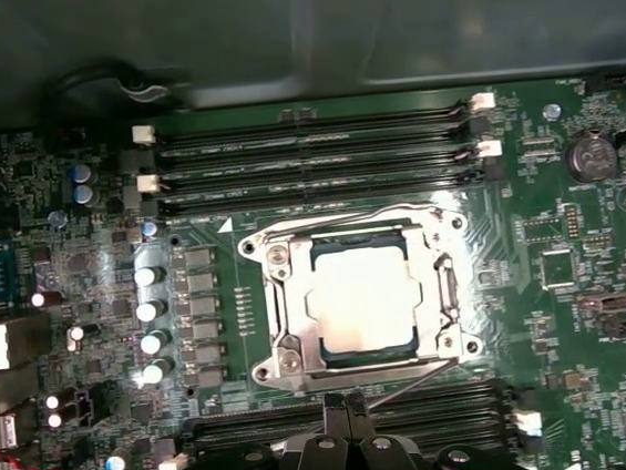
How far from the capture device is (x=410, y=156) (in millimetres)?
196

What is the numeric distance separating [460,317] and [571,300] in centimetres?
5.4

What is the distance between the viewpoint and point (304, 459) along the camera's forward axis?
0.325 ft

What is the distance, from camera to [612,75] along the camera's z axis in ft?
0.668

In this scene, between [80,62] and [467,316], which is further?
[467,316]

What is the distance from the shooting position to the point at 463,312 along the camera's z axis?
0.196 meters

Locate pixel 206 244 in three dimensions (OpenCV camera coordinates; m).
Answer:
(-0.047, 0.004, 0.193)

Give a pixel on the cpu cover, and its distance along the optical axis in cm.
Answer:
(294, 312), 18.7 cm

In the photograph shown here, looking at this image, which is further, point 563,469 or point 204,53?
point 563,469

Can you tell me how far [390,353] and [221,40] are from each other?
14.0 centimetres

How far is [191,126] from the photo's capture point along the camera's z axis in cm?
19.4

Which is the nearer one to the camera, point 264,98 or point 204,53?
point 204,53

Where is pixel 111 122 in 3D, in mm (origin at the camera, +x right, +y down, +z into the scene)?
(-90, -50, 194)

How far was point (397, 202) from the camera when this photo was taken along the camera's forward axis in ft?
0.642

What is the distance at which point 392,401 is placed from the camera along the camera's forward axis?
0.624ft

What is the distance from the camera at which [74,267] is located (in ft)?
0.624

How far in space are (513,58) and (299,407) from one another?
0.572 ft

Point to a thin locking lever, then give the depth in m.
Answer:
(409, 384), 0.192 m

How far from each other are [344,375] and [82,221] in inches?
5.22
